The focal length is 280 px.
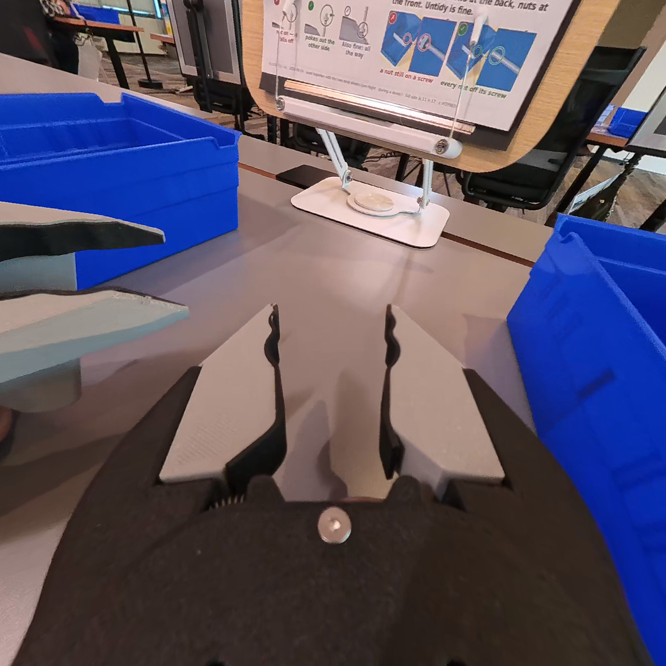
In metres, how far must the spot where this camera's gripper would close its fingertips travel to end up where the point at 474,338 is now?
0.174

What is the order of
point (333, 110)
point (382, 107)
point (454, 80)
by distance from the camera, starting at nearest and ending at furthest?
point (454, 80)
point (382, 107)
point (333, 110)

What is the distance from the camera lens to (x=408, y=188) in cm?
53.3

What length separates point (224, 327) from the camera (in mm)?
237

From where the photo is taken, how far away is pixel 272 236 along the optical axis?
35.2 centimetres

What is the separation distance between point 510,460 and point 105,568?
8.2 cm

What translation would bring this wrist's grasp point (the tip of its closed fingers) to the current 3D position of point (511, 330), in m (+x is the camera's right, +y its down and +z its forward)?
(0.171, 0.012, 0.115)

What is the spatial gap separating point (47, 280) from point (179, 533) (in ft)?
0.499

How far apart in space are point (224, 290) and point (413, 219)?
0.308 metres

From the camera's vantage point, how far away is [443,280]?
1.069 feet

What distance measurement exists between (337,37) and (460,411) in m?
0.374

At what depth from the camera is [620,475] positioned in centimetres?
12.8

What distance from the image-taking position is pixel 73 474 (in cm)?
15.2

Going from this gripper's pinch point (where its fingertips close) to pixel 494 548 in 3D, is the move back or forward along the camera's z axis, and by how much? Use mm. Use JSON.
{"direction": "back", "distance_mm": 106}

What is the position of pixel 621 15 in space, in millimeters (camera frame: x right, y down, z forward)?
(4215, -4630, 4078)

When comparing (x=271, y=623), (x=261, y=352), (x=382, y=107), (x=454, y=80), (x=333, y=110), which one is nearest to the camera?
(x=271, y=623)

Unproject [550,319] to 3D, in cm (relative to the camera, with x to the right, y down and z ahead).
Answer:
(16.0, -1.0, 20.5)

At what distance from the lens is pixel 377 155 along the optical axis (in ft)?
10.749

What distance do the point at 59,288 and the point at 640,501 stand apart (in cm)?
28.2

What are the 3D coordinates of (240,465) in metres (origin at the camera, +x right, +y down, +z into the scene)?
(-0.021, 0.030, 0.064)

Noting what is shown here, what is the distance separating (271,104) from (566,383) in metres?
0.416

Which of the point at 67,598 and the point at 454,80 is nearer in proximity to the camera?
the point at 67,598

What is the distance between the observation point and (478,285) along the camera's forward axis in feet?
1.074

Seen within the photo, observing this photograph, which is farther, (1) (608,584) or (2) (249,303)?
(2) (249,303)

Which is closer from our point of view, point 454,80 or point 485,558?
point 485,558

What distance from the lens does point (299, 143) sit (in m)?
2.018

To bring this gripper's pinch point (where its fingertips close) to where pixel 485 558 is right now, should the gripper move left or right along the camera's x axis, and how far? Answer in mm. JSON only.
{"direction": "right", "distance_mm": 25}
